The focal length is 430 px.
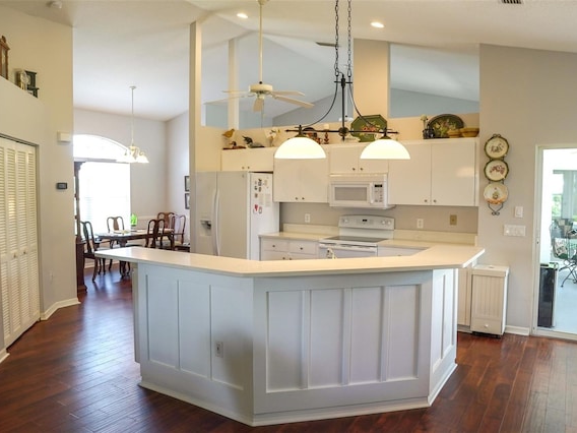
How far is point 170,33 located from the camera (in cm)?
556

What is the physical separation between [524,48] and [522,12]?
1.33 metres

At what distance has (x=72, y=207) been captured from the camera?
538 centimetres

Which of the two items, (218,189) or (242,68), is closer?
(218,189)

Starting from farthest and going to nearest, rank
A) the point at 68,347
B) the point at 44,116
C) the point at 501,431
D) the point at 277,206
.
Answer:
the point at 277,206
the point at 44,116
the point at 68,347
the point at 501,431

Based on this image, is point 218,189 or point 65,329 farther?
point 218,189

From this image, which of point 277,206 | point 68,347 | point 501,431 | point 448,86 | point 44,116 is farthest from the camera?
point 448,86

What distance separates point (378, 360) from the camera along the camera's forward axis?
2.87 m

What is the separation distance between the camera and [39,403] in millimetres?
2990

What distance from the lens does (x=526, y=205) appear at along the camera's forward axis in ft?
14.3

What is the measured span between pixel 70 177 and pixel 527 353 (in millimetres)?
5379

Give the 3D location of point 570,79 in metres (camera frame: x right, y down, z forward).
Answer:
(2.67, -1.29, 4.09)

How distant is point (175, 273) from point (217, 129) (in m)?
3.65

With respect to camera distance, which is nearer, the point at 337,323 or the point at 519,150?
the point at 337,323

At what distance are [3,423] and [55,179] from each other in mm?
3141

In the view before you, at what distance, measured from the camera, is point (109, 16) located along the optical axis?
16.1 feet

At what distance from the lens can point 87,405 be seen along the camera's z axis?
296 centimetres

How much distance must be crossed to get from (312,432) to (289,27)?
437cm

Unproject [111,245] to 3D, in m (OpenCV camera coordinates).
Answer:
(-3.08, 0.50, 7.48)

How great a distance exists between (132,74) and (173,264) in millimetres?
4823

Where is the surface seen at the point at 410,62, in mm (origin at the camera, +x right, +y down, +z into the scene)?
(1736, -2183, 6121)

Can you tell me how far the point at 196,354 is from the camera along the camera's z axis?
295cm

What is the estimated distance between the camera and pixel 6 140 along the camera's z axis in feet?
13.0
